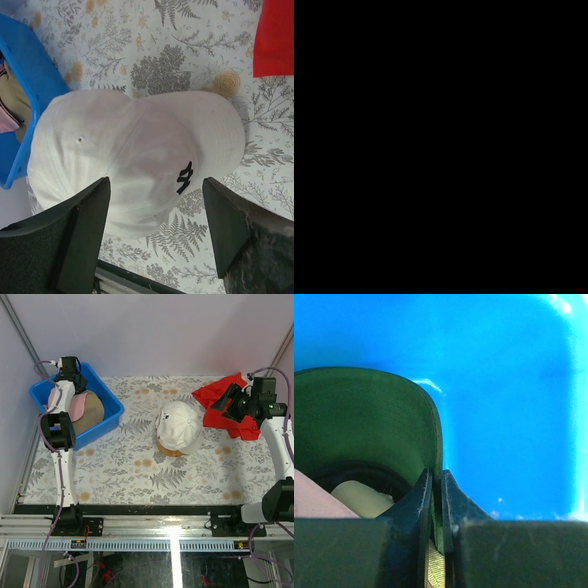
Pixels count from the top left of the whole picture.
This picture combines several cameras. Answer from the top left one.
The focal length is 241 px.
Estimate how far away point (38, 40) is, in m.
0.64
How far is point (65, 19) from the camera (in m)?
0.56
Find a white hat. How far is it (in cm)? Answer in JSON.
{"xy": [136, 159], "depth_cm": 22.0}
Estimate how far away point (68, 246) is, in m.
0.08
